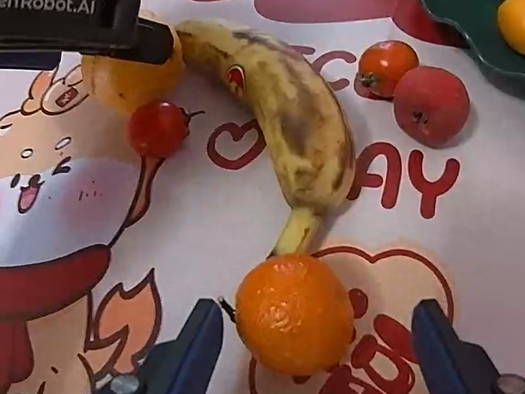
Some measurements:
Prompt: Which edge should a side-to-side scan start from, left or right, if the orange at 295,317 is meant to come ahead of the small red fruit at 432,100?
Response: left

Prompt: If a sheet slid horizontally across the camera's lens and covered the orange at 295,317 before the small red fruit at 432,100, which side did it come in from, right or left?
Response: left

Prompt: Rotating the picture 90 degrees counterclockwise, which would sit farther left, the small red fruit at 432,100 or the orange at 295,317?
Response: the small red fruit

